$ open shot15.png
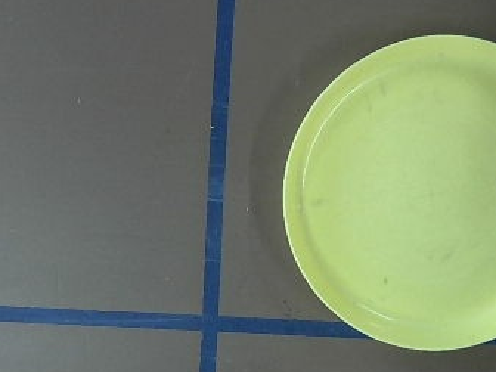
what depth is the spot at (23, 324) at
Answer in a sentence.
The depth is 42.0cm.
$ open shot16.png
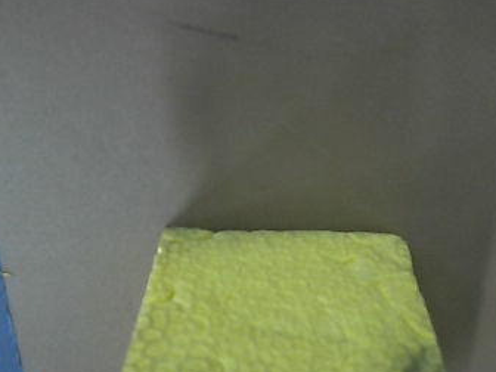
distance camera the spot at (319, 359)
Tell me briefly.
Around 12.5cm.
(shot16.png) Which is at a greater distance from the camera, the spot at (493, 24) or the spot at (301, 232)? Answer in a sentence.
The spot at (301, 232) is the farther one.
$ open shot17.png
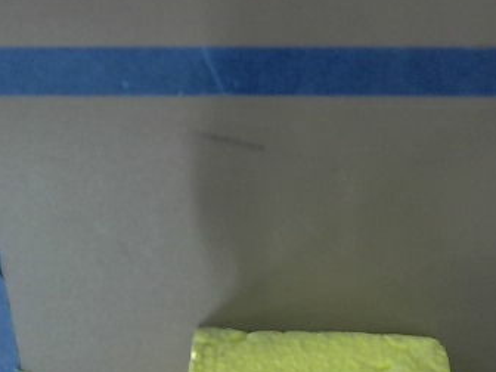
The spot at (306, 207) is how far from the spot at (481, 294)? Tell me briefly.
Around 4.7cm, point to point.
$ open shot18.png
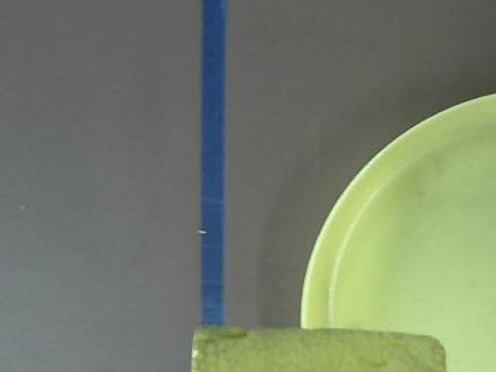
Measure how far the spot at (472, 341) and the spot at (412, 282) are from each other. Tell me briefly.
Around 3.8cm.
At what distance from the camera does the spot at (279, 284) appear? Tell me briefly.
Estimated at 29.9cm.
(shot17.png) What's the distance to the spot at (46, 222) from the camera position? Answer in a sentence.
That's 15.6cm.
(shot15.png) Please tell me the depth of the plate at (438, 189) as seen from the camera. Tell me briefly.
About 41.4cm from the camera.
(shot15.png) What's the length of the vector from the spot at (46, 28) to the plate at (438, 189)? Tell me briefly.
About 25.2cm, straight-line.
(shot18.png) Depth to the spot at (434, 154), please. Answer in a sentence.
I'd estimate 28.4cm.
